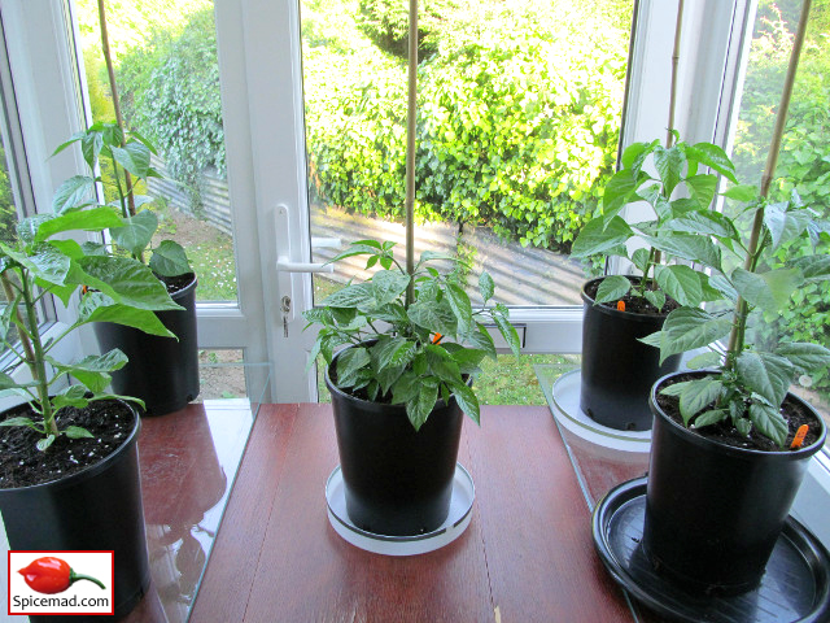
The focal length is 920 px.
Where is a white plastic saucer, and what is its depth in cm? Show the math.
Location: (402, 541)
Opposite edges: (331, 523), (471, 517)
Size in pixels = √((471 - 331)² + (523 - 517)²) = 140 px
True size ≈ 20.2 cm
Distance from the camera = focal length × true size / size in pixels = 920 × 20.2 / 140 = 132.7 cm
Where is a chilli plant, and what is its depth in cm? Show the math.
Location: (407, 334)
Opposite edges: (304, 313), (516, 352)
Size in pixels = √((516 - 304)² + (352 - 313)²) = 216 px
True size ≈ 28.9 cm
Distance from the camera = focal length × true size / size in pixels = 920 × 28.9 / 216 = 123.1 cm
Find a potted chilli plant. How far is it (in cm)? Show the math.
Location: (654, 270)
Opposite edges: (604, 423), (675, 133)
Size in pixels = √((675 - 604)² + (423 - 133)²) = 299 px
True size ≈ 46.0 cm
Distance from the camera = focal length × true size / size in pixels = 920 × 46.0 / 299 = 141.5 cm
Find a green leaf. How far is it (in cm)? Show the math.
Location: (125, 282)
Opposite edges: (77, 262), (182, 308)
Size in pixels = √((182 - 77)² + (308 - 262)²) = 115 px
True size ≈ 13.4 cm
Distance from the camera = focal length × true size / size in pixels = 920 × 13.4 / 115 = 107.2 cm
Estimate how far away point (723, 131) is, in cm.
162.2
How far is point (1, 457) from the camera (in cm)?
111.0
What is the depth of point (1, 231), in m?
1.572
